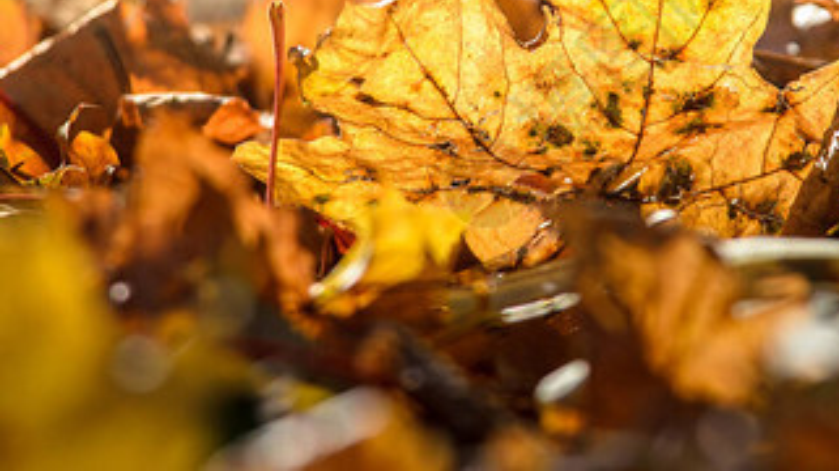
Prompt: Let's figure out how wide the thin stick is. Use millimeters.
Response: 2 mm

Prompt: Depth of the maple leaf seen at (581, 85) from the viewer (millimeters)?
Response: 401 mm

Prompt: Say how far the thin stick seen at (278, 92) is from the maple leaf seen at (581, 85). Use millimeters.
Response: 56 mm

